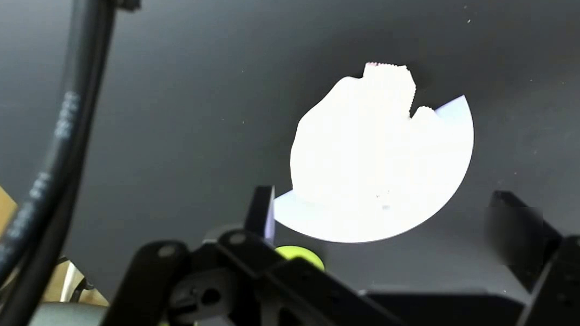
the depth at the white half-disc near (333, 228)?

49.2 cm or so.

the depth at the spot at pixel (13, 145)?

48.8 cm or so.

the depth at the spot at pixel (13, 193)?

53.1 cm or so.

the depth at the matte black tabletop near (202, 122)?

43.8 cm or so.

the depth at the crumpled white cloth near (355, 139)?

42.1 cm or so.

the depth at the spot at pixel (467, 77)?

37.3 cm or so.

